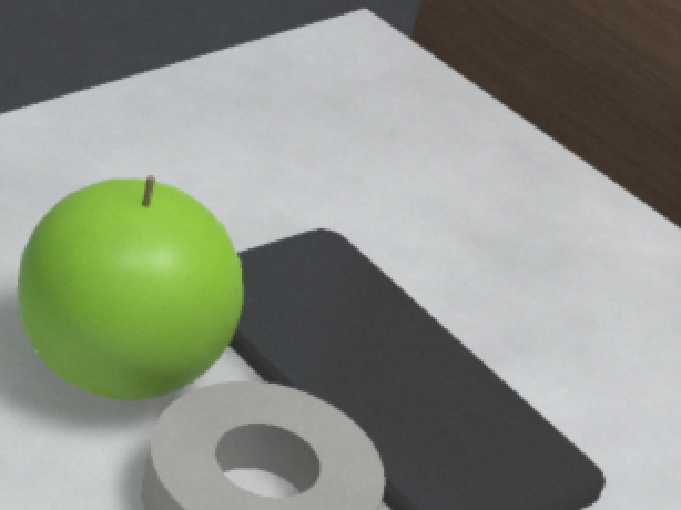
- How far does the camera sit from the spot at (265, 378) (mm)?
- 636 millimetres
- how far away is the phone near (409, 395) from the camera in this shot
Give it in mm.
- 636 millimetres
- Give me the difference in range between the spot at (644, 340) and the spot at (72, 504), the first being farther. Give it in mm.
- 129 millimetres
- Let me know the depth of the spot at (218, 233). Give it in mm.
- 598 millimetres
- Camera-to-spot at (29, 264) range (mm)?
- 590 millimetres
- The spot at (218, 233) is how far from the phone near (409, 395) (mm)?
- 88 millimetres
